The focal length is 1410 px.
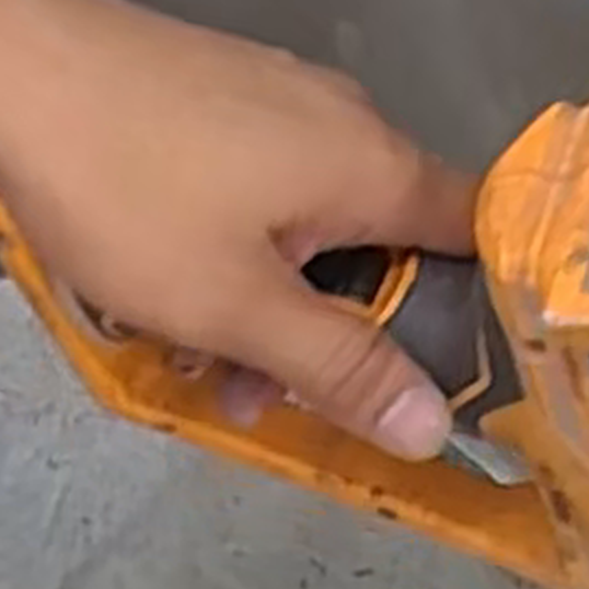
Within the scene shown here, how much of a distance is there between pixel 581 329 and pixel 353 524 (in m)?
0.347

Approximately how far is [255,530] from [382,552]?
0.055m

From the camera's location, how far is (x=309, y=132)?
299 millimetres

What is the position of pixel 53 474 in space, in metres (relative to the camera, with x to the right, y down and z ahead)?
(-0.103, 0.077, 0.606)

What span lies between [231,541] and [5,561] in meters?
0.093

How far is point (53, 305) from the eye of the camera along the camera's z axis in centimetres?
35.0

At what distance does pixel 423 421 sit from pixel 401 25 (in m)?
0.211

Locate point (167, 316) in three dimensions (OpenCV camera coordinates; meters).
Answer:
(-0.027, 0.005, 0.299)

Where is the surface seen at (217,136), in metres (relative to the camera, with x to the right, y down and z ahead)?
(-0.016, -0.032, 0.294)

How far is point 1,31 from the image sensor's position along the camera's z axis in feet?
0.947

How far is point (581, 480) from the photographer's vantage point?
0.309m

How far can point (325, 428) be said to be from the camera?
0.387 metres

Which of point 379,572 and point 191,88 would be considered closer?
point 191,88

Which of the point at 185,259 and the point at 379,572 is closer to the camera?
the point at 185,259

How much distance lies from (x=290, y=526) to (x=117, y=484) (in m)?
0.077

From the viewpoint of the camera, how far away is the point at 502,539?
0.378 metres

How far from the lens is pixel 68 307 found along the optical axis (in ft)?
1.140

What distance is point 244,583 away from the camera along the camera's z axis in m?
0.571

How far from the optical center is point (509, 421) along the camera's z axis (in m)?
0.317

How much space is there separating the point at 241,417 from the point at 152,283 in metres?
0.072
